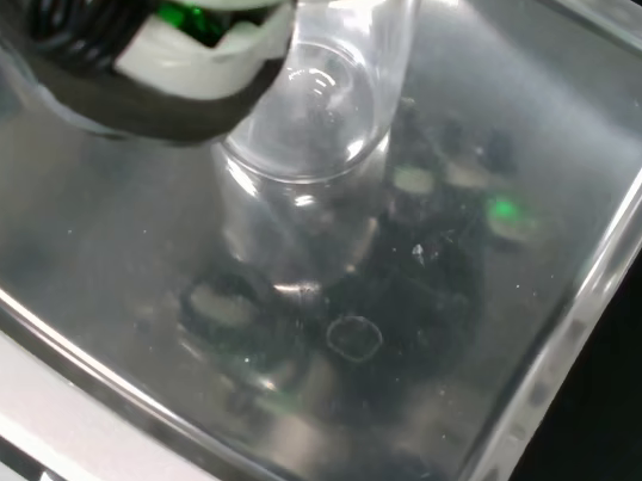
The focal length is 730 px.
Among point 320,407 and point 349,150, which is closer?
point 320,407

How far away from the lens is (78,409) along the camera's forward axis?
0.571 ft

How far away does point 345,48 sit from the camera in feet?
0.647

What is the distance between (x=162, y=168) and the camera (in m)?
0.186

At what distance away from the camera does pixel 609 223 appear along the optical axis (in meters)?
0.183

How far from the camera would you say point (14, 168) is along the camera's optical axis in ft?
0.609

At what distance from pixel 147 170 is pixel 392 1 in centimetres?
8.0

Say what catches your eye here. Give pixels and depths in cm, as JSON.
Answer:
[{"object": "white electronic balance", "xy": [535, 271], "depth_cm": 17.9}]

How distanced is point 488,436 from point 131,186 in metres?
0.105

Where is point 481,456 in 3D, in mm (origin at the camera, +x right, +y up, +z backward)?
(36, -49, -163)

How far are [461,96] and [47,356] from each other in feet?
0.401

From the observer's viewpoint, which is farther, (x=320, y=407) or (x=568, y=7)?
(x=568, y=7)

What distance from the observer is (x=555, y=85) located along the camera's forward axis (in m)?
0.195

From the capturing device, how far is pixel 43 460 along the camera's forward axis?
17.8cm

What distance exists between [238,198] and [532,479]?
131 mm

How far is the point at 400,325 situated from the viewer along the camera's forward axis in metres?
0.174

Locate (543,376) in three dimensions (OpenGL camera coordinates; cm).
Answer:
(5.2, -3.2, -16.8)
